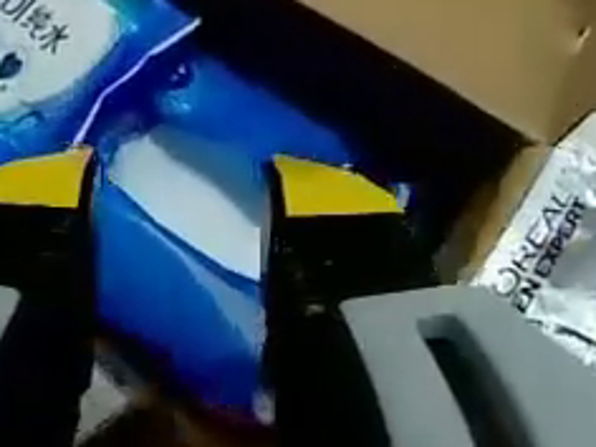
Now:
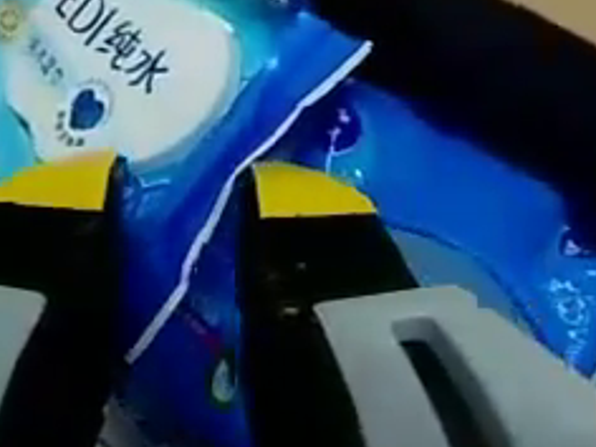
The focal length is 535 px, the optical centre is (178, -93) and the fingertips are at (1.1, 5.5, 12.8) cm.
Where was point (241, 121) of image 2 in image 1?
[108, 68]
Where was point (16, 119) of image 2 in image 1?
out of view
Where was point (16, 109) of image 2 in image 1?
out of view
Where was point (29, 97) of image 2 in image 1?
out of view
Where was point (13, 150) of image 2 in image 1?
out of view
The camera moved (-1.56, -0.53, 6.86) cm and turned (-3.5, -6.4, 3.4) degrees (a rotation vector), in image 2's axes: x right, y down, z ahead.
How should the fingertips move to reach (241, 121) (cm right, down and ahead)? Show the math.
Match in image 1: (108, 68)
Lens distortion: noticeable, but triangulation still works here
Without the rotation = (108, 68) rotated by (3.5, 6.4, -3.4) degrees = (177, 34)
Parallax in y = 34 - 121 = -87 px
Pixels from centre = 34 - (-93) = 127 px
Depth = (focal length · move down - pixels from centre · move ahead) / parallax = (535 · (-0.53) - 127 · 6.86) / (-87) = (-283.55 - 871.22) / (-87) = -1154.77 / (-87) = 13.3 cm
Right of the camera ≈ 1.7 cm
Down from the camera ≈ 5.7 cm
From the fingertips = (right, down, depth) - fingertips = (1.7, 5.7, 13.3) - (1.1, 5.5, 12.8) = (0.6, 0.2, 0.5) cm
Between the fingers? maybe
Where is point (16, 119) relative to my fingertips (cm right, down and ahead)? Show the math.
Match in image 1: out of view, so can't triangulate
Depth ≈ 17.8 cm
Right of the camera ≈ -5.9 cm
Down from the camera ≈ 7.7 cm
From the fingertips = (right, down, depth) - fingertips = (-5.9, 7.7, 17.8) - (1.1, 5.5, 12.8) = (-7.0, 2.2, 5.0) cm
Between the fingers? no
